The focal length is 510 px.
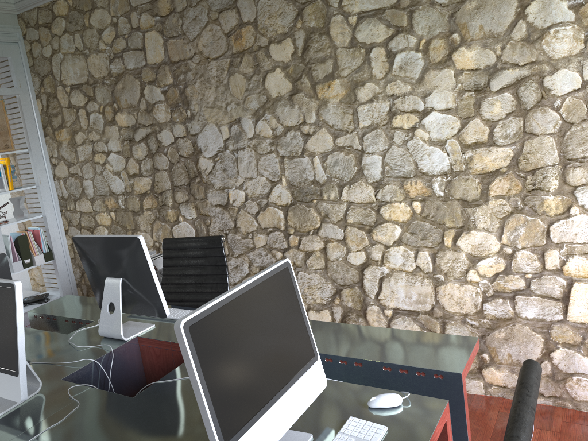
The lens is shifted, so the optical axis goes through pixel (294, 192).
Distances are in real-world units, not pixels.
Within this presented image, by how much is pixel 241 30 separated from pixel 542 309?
2.28 metres

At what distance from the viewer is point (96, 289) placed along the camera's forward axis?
2.54 metres

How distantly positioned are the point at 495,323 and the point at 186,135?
2.27 m

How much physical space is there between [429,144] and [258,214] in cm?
122

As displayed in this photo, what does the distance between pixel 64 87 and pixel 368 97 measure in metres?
2.62

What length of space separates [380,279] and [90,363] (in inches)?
63.0

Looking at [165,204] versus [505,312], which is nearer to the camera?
[505,312]

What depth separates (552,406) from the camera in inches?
102

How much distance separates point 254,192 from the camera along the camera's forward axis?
130 inches

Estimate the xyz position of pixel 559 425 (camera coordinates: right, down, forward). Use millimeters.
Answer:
(1276, 1122, 2448)

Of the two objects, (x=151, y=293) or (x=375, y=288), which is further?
(x=375, y=288)

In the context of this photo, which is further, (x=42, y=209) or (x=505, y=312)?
(x=42, y=209)

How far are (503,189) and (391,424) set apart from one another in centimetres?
146

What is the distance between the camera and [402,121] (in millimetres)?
2702

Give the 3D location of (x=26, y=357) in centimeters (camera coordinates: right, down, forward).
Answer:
(-122, 75, 232)

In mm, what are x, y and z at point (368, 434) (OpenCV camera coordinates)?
(206, 672, 1407)

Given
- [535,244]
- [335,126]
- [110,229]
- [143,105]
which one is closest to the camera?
[535,244]

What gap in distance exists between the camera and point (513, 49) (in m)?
2.36

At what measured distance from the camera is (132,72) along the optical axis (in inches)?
144

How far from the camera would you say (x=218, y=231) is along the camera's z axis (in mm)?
3537

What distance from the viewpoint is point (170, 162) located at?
3.65 meters

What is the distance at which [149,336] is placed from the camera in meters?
2.35

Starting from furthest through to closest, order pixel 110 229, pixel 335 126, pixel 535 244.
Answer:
1. pixel 110 229
2. pixel 335 126
3. pixel 535 244
